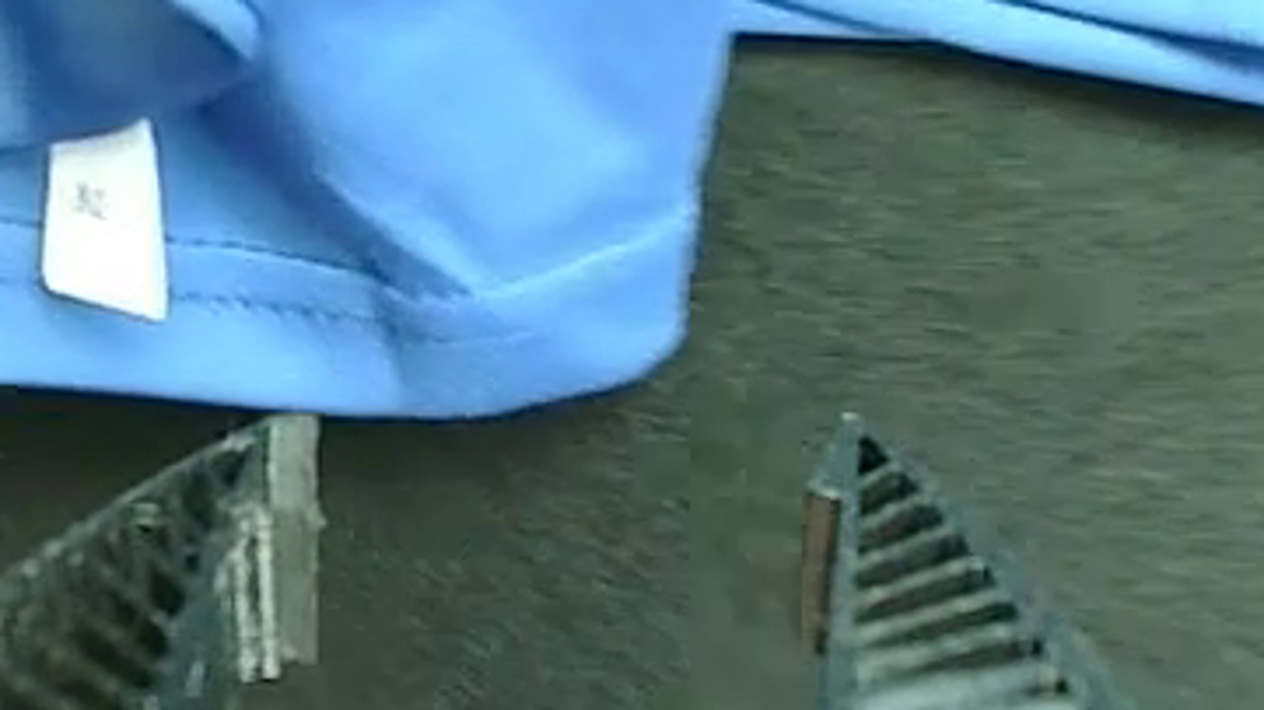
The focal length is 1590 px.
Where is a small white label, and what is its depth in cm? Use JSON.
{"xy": [106, 232], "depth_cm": 14.7}
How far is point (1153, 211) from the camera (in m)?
0.158
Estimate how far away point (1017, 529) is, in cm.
16.6
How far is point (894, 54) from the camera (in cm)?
15.8
